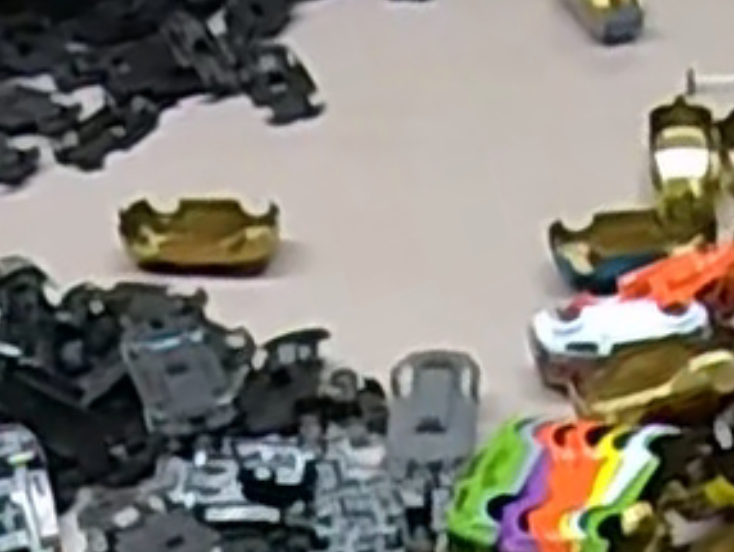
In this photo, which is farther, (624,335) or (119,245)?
(119,245)

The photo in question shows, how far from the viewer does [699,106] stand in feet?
2.347

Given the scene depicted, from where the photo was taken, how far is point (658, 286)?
2.015ft

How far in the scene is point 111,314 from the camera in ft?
2.088

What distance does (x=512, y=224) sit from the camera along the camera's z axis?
2.299 feet

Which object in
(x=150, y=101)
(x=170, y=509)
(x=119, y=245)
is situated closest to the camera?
(x=170, y=509)

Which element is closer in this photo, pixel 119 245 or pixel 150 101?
pixel 119 245

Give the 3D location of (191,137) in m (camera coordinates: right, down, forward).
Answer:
(-0.077, -0.061, 0.763)

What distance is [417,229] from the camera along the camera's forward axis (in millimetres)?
705

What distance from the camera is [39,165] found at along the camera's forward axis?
2.470ft

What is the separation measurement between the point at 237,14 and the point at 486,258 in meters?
0.221

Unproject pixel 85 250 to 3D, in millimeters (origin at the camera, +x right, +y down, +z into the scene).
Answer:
(-114, -10, 699)

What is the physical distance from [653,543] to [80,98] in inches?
14.49

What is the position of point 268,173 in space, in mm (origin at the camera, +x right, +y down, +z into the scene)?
(-42, -44, 742)

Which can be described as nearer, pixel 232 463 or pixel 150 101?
pixel 232 463

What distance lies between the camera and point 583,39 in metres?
0.799

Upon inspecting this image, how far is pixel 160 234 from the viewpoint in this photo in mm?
690

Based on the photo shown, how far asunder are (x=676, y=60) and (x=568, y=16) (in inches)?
2.53

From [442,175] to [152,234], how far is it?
0.129 meters

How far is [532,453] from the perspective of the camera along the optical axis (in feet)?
1.795

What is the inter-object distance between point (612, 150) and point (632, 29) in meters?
0.095

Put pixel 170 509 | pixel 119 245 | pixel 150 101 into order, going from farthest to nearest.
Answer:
pixel 150 101
pixel 119 245
pixel 170 509

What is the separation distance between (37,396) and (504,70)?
0.297m
